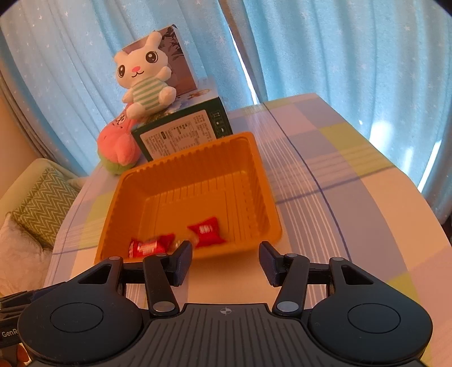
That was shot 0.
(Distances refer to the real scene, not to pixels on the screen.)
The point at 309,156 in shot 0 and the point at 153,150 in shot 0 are 324 mm apart.
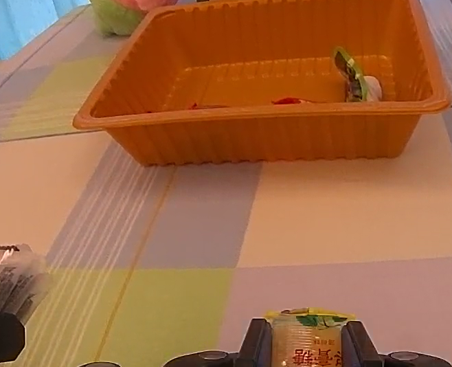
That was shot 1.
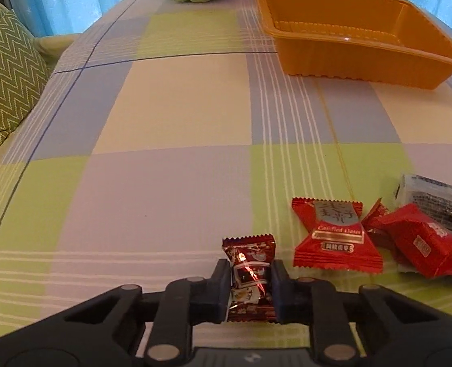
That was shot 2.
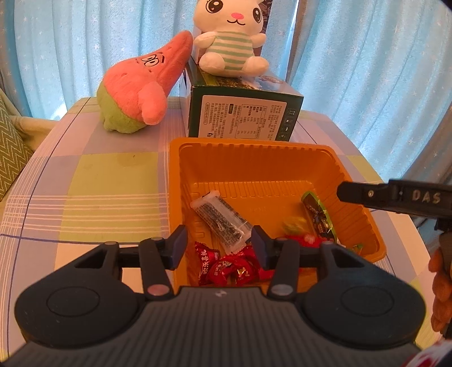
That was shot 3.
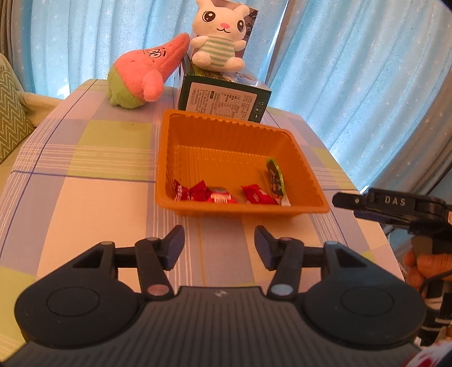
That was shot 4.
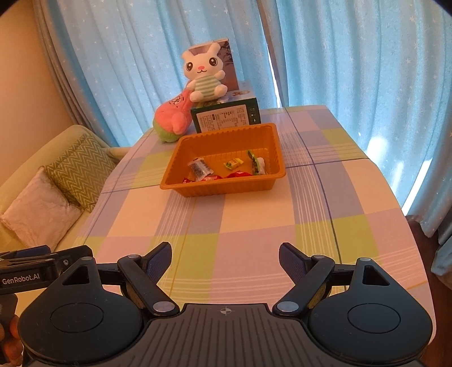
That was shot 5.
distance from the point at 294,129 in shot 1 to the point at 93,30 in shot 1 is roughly 490 mm
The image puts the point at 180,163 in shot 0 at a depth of 378 mm.
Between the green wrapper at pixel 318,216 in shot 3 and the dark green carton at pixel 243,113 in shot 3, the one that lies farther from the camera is the dark green carton.
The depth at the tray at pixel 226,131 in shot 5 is 555 mm.
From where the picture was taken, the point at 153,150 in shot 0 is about 439 mm away.
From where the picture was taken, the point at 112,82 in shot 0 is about 663 mm away.
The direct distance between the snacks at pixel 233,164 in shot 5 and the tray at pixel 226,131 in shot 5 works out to 97 mm.
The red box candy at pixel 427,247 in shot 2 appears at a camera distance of 144 mm.
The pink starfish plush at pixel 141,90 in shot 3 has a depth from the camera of 328 mm.
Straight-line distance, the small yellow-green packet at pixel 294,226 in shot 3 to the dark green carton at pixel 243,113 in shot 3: 199 mm.
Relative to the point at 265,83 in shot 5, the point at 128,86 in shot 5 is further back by 275 mm.
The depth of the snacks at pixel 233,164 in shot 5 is 533 mm.
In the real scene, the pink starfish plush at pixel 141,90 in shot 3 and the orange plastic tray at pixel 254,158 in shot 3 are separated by 226 mm, point to point.
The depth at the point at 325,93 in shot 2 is 304 mm.
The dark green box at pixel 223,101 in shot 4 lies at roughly 444 mm from the camera.
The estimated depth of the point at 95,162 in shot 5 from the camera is 1142 mm.
